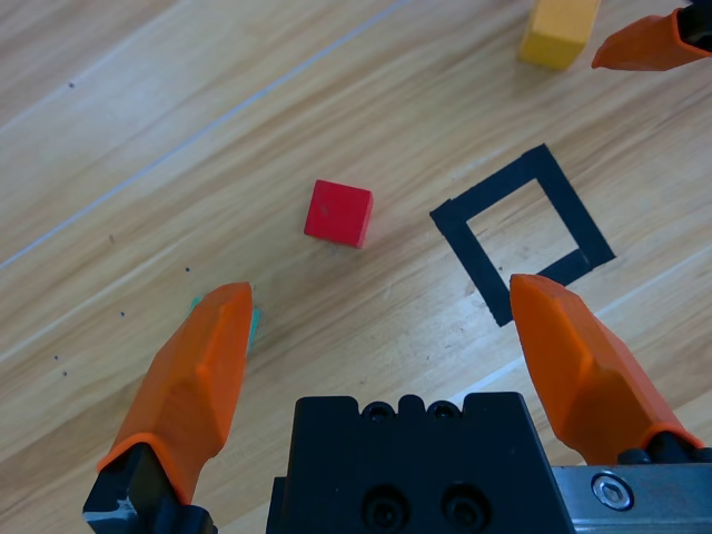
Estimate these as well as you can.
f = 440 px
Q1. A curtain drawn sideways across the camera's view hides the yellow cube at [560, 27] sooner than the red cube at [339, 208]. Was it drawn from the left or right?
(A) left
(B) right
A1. B

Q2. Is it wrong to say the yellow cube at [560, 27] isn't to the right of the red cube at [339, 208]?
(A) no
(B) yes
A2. B

